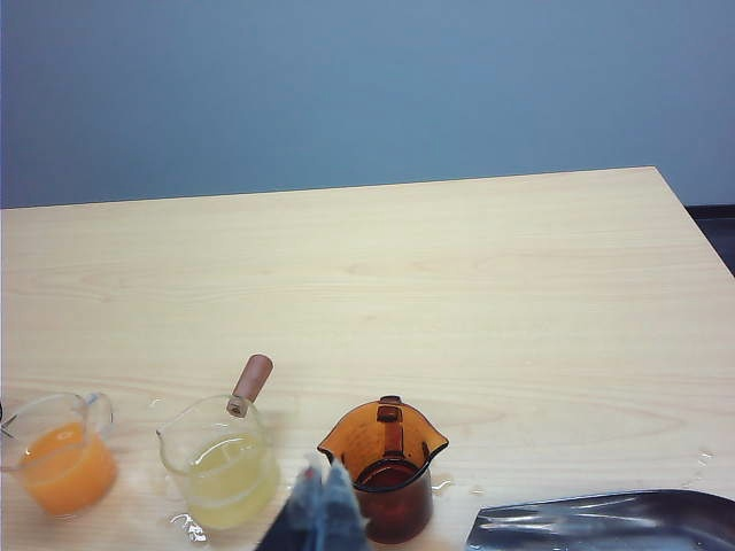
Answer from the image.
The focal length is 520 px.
depth to the large shiny stainless-steel ice scoop located at (608, 519) (centimetres): 27
camera-to-surface at (708, 266) distance (centimetres): 47
depth gap the surface at (629, 71) vs the surface at (496, 419) (centimetres): 122
